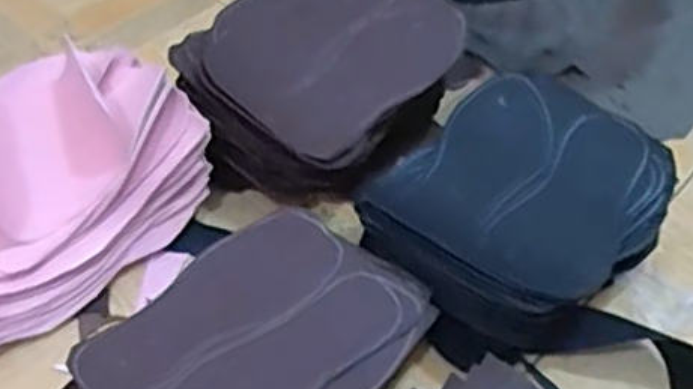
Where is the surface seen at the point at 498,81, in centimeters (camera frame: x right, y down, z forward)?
(14.6, -10.9, 83.7)

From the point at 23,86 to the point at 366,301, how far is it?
1.282 feet

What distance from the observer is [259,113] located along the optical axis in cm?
77.3

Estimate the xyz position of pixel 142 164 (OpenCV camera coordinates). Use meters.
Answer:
(-0.178, -0.026, 0.744)

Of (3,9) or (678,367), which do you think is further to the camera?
(3,9)

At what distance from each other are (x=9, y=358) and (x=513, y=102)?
502mm

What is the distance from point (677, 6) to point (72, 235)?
0.787 meters

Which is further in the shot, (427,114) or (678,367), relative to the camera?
(427,114)

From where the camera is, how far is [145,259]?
0.763m

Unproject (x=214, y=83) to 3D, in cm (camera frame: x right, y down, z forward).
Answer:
(-12.1, -10.1, 77.9)

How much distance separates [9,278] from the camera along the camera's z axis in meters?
0.689

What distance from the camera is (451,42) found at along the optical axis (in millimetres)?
830

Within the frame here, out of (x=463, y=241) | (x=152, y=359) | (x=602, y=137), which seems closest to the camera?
(x=152, y=359)

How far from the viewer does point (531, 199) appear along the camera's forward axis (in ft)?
2.498

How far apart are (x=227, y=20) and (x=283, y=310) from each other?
1.048 ft

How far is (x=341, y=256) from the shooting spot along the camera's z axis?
721 millimetres

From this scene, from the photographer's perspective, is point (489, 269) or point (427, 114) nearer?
point (489, 269)

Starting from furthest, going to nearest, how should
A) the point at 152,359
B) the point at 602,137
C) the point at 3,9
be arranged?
the point at 3,9
the point at 602,137
the point at 152,359

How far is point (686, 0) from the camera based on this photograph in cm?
109.3

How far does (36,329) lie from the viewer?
27.76 inches

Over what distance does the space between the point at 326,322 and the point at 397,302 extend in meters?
0.060

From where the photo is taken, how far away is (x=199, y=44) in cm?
82.3

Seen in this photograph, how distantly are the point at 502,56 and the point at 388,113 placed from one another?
25.2cm
